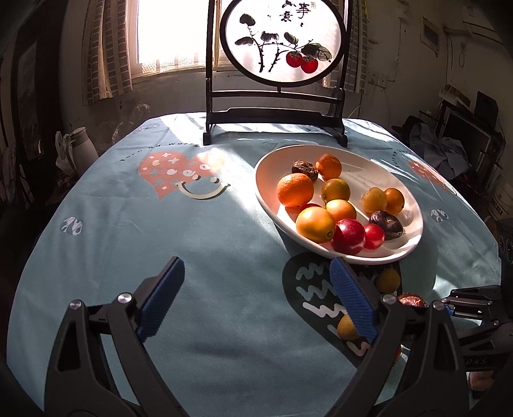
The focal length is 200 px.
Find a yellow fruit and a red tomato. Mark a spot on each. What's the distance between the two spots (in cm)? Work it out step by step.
Yellow fruit: at (314, 222), depth ~ 17.4 cm
Red tomato: at (374, 235), depth ~ 18.7 cm
Offset across the image ~ 8.0 cm
Depth offset = 18.7 - 17.4 = 1.3 cm
Total distance = sqrt(offset across the image**2 + depth offset**2) = sqrt(8.0**2 + 1.3**2) = 8.1 cm
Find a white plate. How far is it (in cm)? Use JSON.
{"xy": [362, 174], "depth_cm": 32.9}
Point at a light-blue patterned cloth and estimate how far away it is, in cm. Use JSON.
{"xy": [232, 349], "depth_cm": 12.5}
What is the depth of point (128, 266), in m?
0.171
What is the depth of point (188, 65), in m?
0.815
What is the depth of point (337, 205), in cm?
21.0
